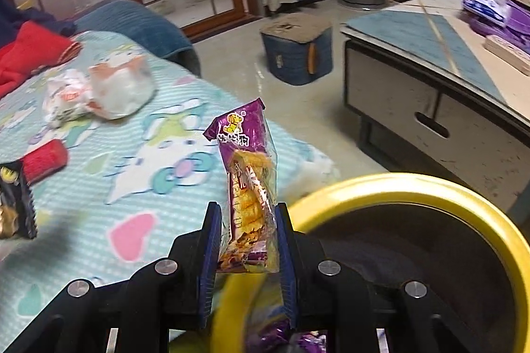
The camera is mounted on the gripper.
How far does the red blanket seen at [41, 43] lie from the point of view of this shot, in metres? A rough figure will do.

0.47 m

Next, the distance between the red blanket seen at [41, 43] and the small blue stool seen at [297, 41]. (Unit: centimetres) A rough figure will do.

94 cm

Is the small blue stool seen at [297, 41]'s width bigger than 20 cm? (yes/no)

yes

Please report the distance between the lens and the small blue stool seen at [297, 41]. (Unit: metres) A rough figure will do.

1.13 m

